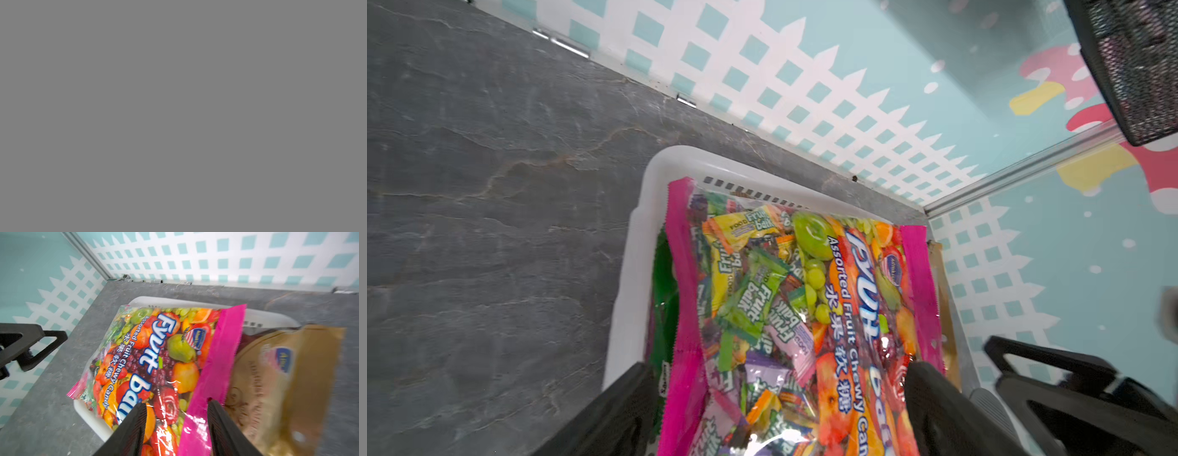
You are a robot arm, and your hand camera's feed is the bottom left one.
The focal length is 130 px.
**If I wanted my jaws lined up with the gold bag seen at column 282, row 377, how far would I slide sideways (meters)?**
Right: 0.114 metres

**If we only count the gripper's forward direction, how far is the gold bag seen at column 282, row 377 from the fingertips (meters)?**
0.044 metres

